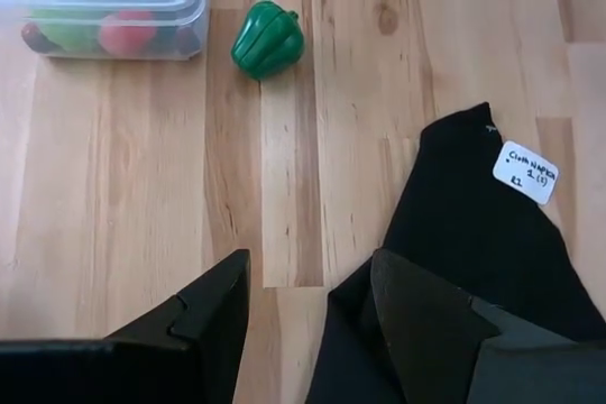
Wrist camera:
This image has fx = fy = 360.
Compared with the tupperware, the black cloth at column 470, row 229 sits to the right in the photo.
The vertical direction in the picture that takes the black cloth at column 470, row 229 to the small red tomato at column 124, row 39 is up.
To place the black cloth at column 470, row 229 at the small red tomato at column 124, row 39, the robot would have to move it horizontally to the left in the image.
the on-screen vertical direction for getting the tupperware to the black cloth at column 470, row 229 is down
